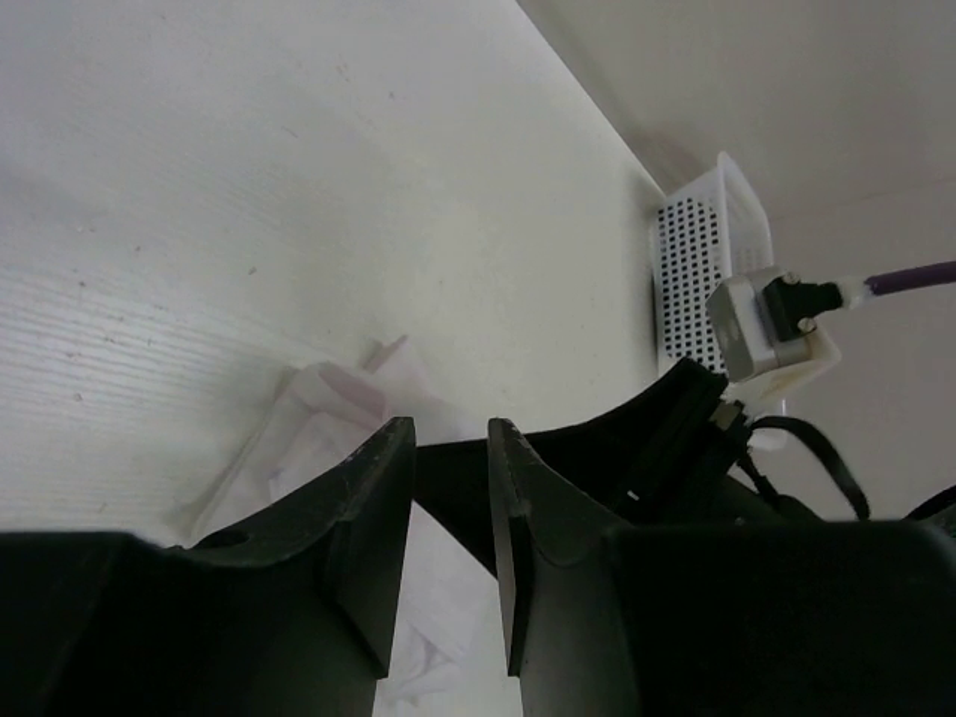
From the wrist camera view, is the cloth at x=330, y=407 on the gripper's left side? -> Yes.
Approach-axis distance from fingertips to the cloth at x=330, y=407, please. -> 108 mm more.
